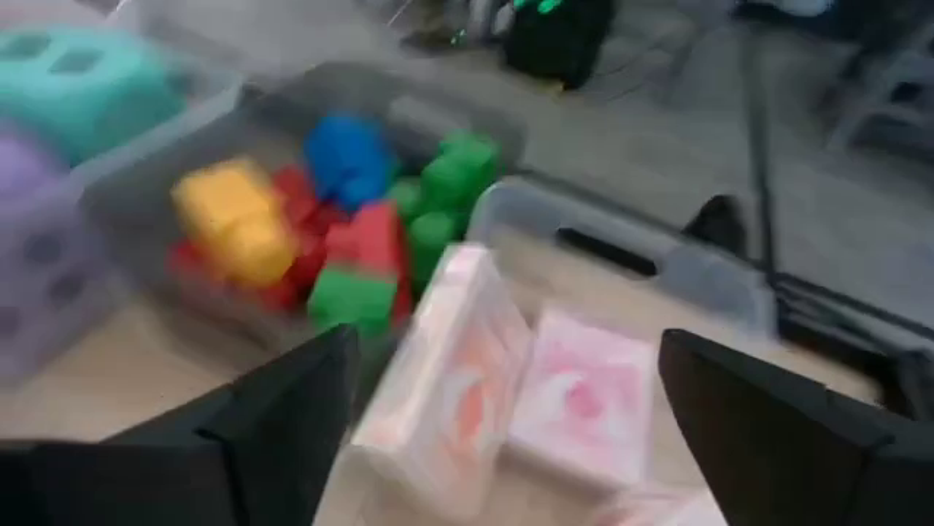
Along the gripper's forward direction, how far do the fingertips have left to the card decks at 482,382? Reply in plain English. 8.4 cm forward.
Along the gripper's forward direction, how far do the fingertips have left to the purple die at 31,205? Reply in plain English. 8.3 cm forward.
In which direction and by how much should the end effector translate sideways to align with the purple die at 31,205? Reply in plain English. 18.0 cm to the left, approximately.
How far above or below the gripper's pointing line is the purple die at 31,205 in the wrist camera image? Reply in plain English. Approximately 1.3 cm up.
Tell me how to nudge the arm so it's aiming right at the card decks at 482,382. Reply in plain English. Shift 0.4 cm to the left and 6.7 cm down.
